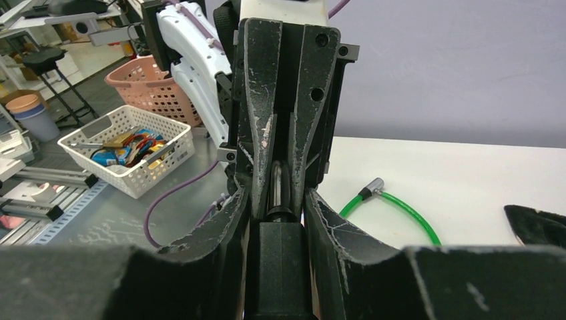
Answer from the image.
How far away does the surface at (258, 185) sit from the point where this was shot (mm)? 130 mm
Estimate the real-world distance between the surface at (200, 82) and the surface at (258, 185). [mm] 379 mm
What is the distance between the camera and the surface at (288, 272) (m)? 0.096 m
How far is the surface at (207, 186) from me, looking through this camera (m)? 0.663 m
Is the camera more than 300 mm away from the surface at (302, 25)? no
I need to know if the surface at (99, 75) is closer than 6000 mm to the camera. yes
